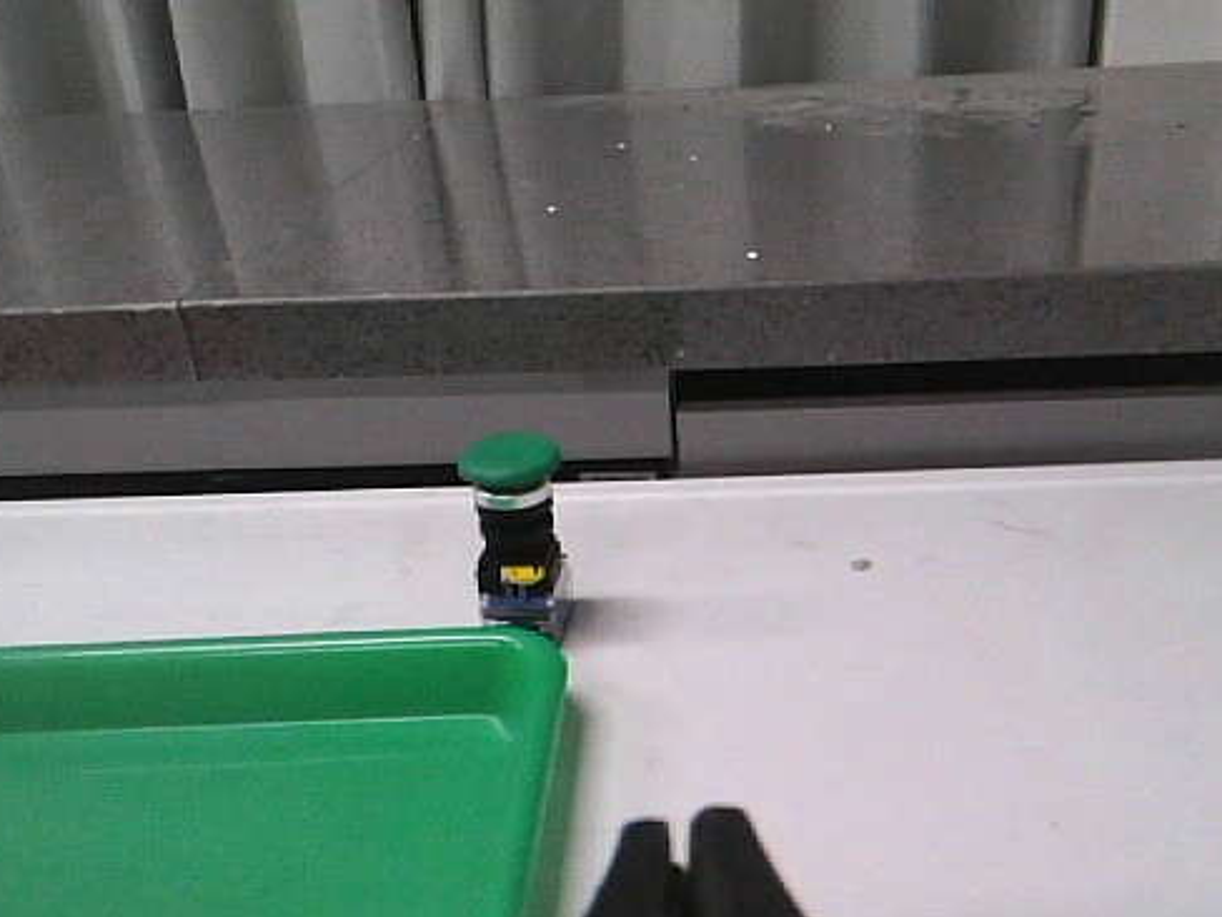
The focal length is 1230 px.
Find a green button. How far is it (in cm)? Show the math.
Position in the image: (502, 462)
Opposite edges: (459, 463), (559, 463)
Size in the image = 559 - 459 = 100 px
True size ~ 3.6 cm
Distance from the camera = focal length * true size / size in the image = 1230 * 3.6 / 100 = 44.3 cm
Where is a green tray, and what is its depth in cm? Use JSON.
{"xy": [209, 888], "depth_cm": 37.1}
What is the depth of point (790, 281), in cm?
55.8
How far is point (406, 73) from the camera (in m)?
1.157
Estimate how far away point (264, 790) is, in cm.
41.2
